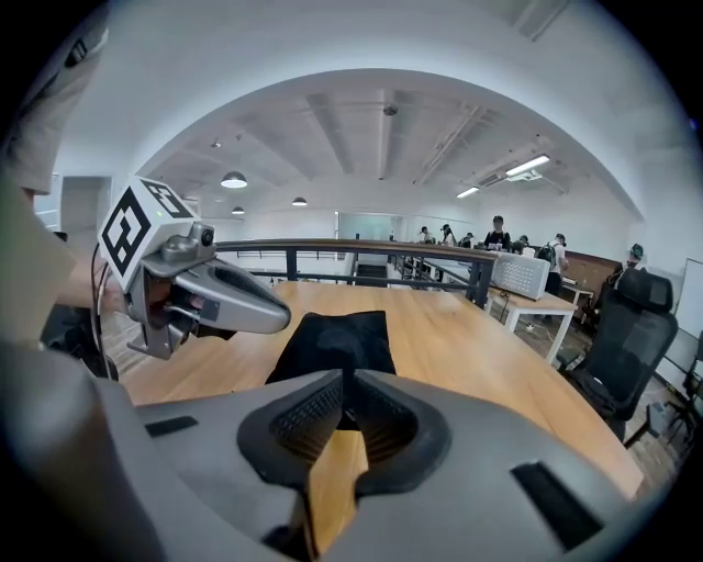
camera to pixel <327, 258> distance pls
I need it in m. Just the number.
6.17

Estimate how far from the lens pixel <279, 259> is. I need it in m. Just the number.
5.42

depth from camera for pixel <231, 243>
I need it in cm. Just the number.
105

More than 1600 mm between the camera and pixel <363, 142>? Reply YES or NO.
YES

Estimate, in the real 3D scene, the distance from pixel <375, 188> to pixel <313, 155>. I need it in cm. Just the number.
232

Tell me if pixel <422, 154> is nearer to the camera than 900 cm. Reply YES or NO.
YES

